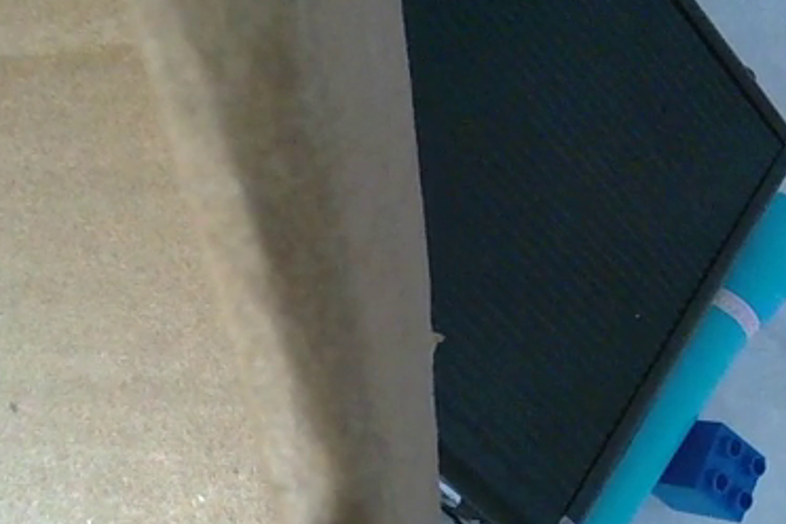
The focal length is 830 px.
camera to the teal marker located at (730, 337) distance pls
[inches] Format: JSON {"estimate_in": 14}
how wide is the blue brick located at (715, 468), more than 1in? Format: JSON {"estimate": true}
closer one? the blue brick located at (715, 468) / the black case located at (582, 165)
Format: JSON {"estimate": "black case"}
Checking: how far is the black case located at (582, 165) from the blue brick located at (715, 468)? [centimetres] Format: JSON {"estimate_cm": 15}
